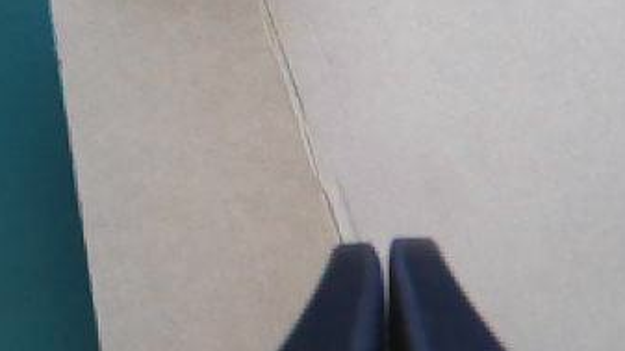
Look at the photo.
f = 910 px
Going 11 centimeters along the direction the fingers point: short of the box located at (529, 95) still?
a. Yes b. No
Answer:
a
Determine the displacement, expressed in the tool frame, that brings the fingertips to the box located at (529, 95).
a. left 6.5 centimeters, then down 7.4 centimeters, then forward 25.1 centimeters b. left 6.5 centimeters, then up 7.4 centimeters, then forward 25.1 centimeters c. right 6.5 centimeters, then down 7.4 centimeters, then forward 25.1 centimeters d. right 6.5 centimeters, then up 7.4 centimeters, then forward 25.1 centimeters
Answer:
c
